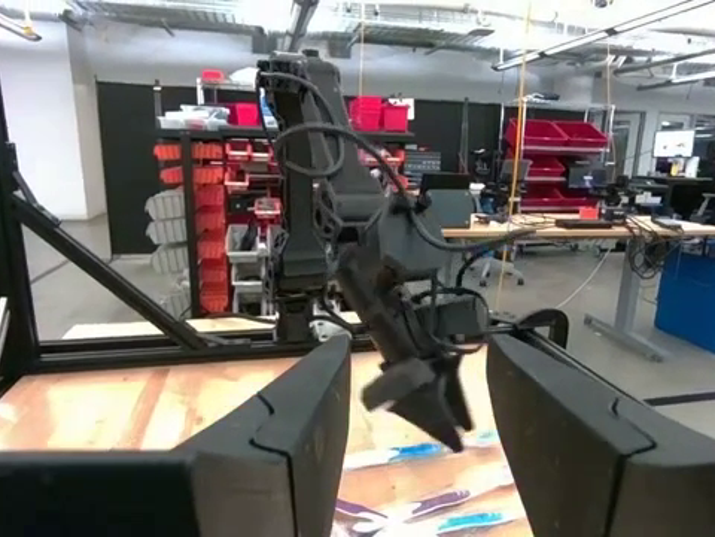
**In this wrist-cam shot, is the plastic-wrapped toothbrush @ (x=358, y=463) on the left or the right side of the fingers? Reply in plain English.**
I'd say left.

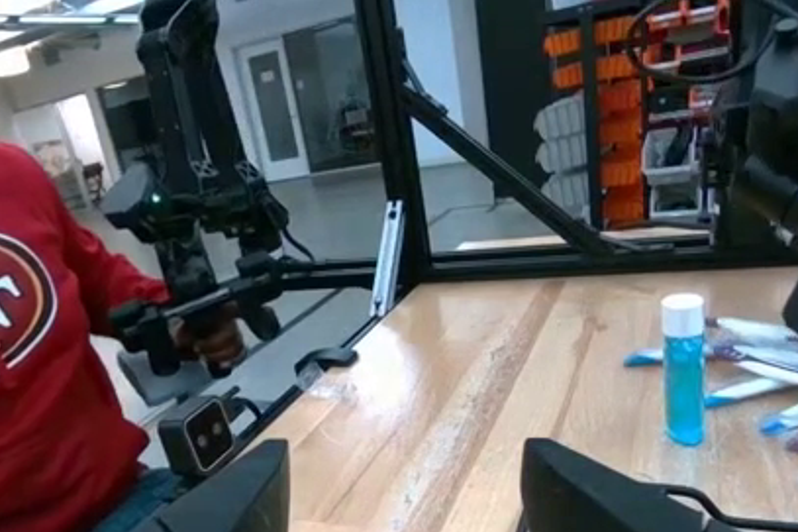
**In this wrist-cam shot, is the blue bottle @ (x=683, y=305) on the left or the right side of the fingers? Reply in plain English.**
I'd say right.

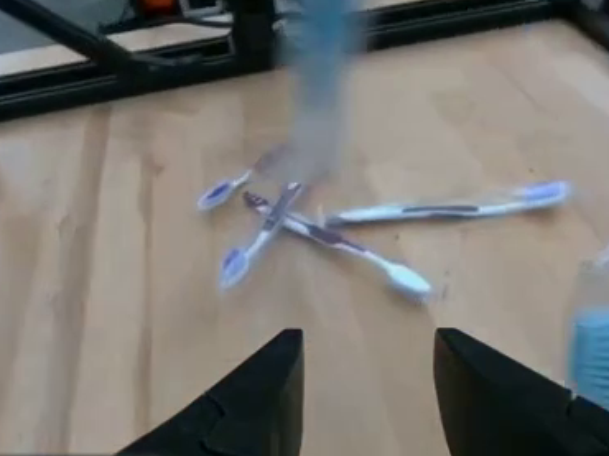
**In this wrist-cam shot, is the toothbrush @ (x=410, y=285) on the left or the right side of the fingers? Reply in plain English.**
I'd say right.

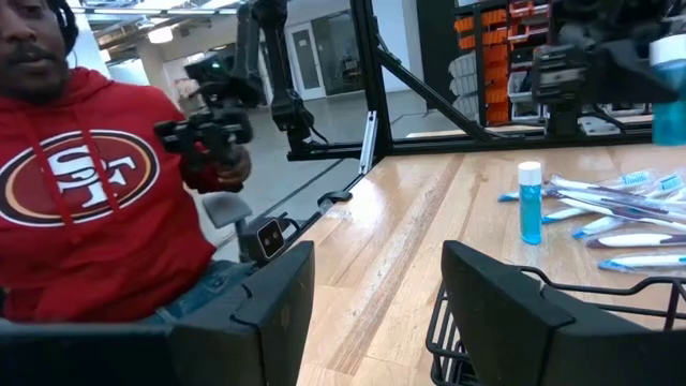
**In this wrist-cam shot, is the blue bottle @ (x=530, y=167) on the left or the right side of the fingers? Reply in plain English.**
I'd say right.

